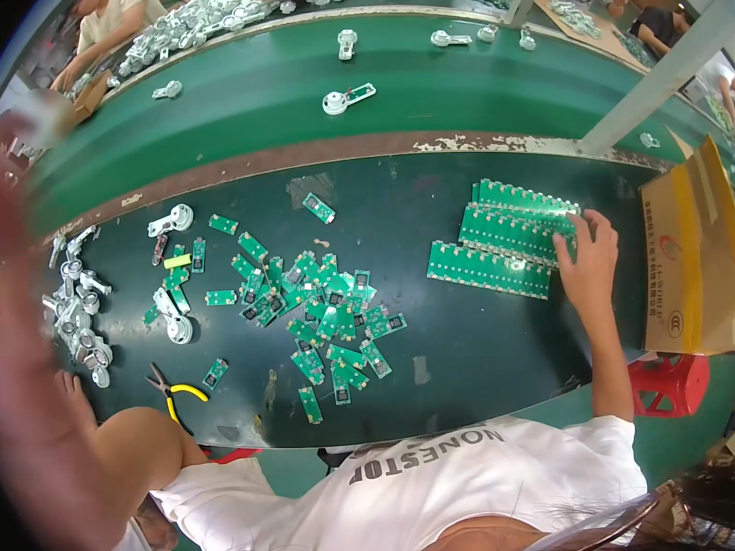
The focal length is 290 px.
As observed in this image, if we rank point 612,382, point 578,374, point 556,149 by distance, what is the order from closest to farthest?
point 612,382, point 578,374, point 556,149

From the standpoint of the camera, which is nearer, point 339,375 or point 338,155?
point 339,375

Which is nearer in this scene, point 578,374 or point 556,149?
point 578,374

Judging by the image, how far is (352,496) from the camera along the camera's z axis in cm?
23.5

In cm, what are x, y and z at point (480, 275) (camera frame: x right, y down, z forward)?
(15.1, 0.0, 36.8)

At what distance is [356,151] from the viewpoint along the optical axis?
1.310 ft

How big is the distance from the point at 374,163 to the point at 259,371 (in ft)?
1.084

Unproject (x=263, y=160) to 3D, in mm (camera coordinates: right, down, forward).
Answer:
(-161, -174, 400)

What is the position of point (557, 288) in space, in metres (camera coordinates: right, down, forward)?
(0.280, 0.021, 0.364)

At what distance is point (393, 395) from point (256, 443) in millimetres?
211

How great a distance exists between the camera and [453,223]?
1.249ft

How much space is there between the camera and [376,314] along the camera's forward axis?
1.190ft

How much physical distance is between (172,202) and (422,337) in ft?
1.472

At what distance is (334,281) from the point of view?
0.369 metres

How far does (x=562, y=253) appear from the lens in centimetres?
31.8

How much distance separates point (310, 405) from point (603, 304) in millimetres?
398

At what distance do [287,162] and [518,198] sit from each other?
347mm

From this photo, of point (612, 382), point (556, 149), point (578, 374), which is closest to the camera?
point (612, 382)

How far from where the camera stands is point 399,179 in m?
0.394

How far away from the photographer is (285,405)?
35.1 centimetres

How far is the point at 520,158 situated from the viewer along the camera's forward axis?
396mm

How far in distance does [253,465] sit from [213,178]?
41.2cm
